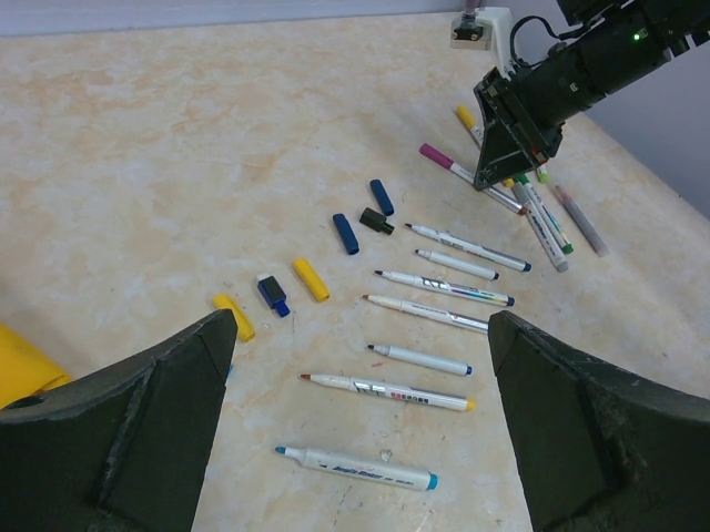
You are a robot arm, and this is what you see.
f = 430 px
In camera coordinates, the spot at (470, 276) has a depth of 16.6 in.
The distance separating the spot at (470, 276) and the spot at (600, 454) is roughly 13.7 in.
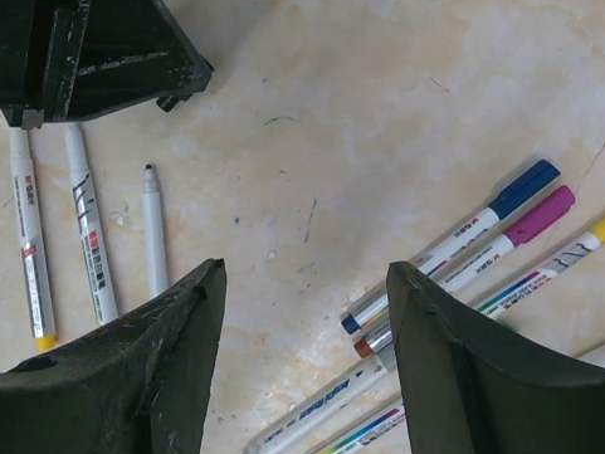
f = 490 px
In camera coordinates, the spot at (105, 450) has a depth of 2.6 in.
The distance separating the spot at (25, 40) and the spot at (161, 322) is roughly 4.3 in.
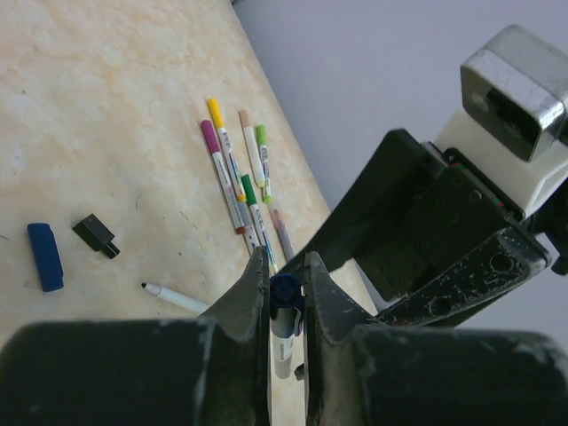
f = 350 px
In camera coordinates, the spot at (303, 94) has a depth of 27.4 in.
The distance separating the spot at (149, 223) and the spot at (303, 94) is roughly 19.4 in.
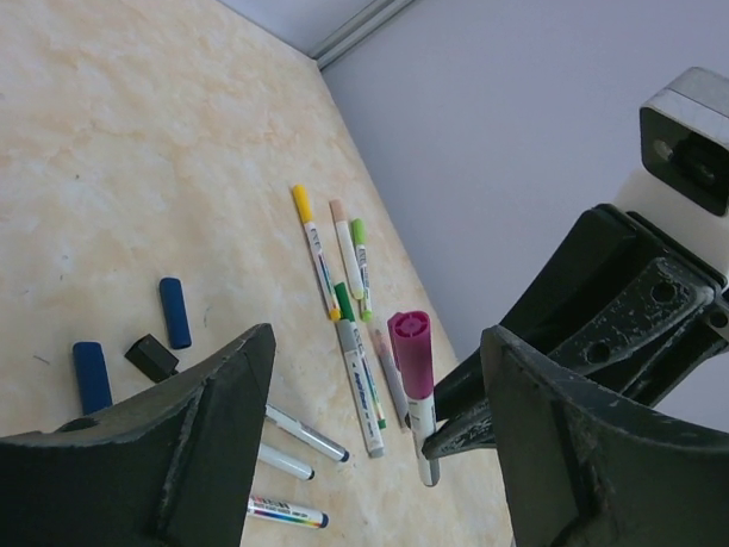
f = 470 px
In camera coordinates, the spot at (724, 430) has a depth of 23.5 in.
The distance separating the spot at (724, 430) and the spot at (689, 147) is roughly 24.4 in.
